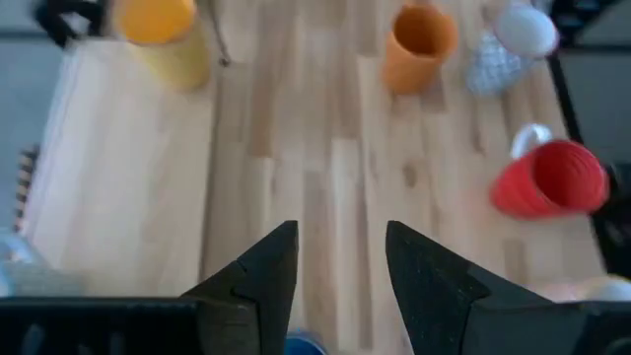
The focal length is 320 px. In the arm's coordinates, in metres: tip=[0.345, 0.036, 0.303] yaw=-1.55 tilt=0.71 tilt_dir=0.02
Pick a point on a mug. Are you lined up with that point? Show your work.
Mug: at (553, 182)
Going straight down, the gripper lands at: (326, 283)
Offset right in the picture ≈ 0.295 m
Offset up in the picture ≈ 0.120 m
Picture right, in the arm's axes = (cos(yaw), sin(yaw)) = (cos(-1.55), sin(-1.55)) = (0.021, -1.000)
Picture up, in the arm's axes = (-sin(yaw), cos(yaw)) = (1.000, 0.021)
Move = offset right × picture right + offset up × picture up = 0.295 × (0.021, -1.000) + 0.120 × (1.000, 0.021) = (0.126, -0.292) m
Target = tip + move = (0.345, 0.036) + (0.126, -0.292) = (0.471, -0.256) m
Distance to move = √(0.126² + (-0.292)²) = 0.318 m
Lined up (within 0.02 m)? 0.318 ≥ 0.02, so no
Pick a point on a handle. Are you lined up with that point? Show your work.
Handle: at (535, 131)
Going straight down, the gripper lands at: (326, 283)
Offset right in the picture ≈ 0.266 m
Offset up in the picture ≈ 0.179 m
Picture right, in the arm's axes = (cos(yaw), sin(yaw)) = (cos(-1.55), sin(-1.55)) = (0.021, -1.000)
Picture up, in the arm's axes = (-sin(yaw), cos(yaw)) = (1.000, 0.021)
Move = offset right × picture right + offset up × picture up = 0.266 × (0.021, -1.000) + 0.179 × (1.000, 0.021) = (0.185, -0.262) m
Target = tip + move = (0.345, 0.036) + (0.185, -0.262) = (0.530, -0.226) m
Distance to move = √(0.185² + (-0.262)²) = 0.321 m
Lined up (within 0.02 m)? 0.321 ≥ 0.02, so no
